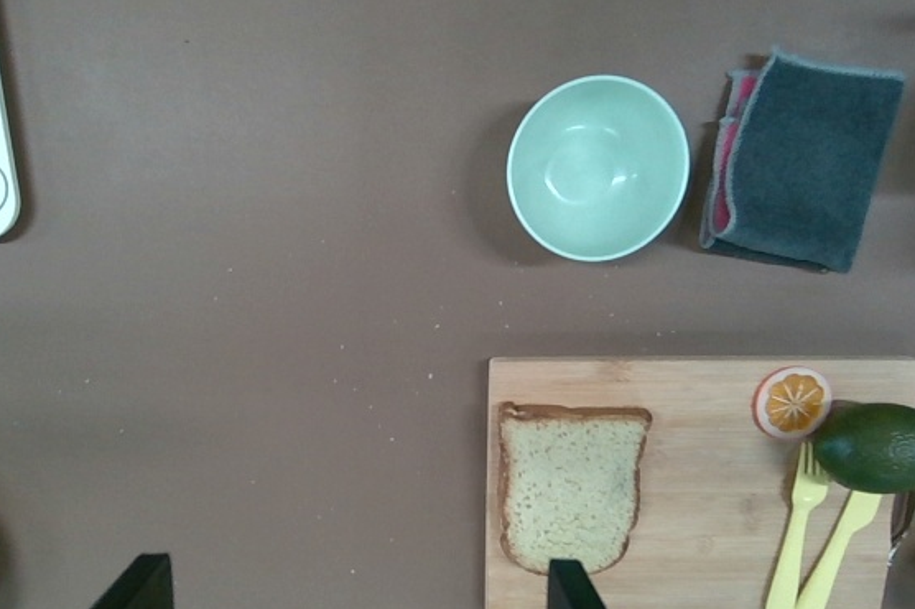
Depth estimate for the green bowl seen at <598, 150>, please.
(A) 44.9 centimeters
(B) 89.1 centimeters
(A)
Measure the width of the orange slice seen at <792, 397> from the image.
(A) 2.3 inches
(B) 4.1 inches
(A)
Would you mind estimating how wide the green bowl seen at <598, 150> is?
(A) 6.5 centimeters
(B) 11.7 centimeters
(B)
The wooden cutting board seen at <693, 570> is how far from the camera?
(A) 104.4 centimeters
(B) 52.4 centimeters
(B)
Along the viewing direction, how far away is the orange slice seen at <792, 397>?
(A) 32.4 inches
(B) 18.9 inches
(B)
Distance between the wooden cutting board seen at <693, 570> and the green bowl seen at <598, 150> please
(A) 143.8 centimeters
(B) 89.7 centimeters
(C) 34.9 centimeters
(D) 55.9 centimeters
(C)
